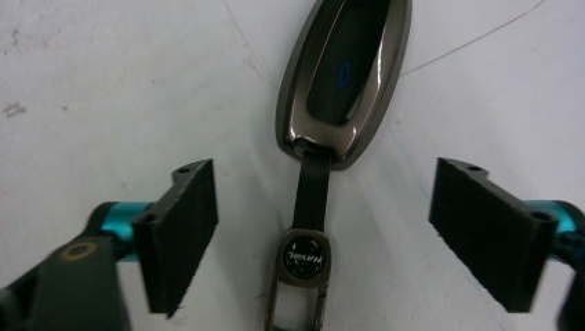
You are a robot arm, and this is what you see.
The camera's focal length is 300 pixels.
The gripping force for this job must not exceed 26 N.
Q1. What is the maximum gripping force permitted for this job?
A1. 26 N

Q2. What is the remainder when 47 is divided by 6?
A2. The remainder is 5.

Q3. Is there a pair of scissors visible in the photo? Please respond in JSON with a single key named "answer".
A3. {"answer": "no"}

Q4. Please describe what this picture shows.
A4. A glossy dark key fob with a black strap and a metal attachment lies on a marked white surface between two dark gripper jaws.

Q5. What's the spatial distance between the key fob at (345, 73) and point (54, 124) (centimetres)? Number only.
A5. 12.0

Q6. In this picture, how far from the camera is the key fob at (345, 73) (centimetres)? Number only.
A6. 11.2

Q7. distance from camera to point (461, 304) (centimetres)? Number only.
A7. 11.3

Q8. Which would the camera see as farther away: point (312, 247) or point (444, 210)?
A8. point (312, 247)

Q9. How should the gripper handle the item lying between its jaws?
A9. It should close gently on the sides of the item to avoid scratching its glossy finish or pressing any buttons.

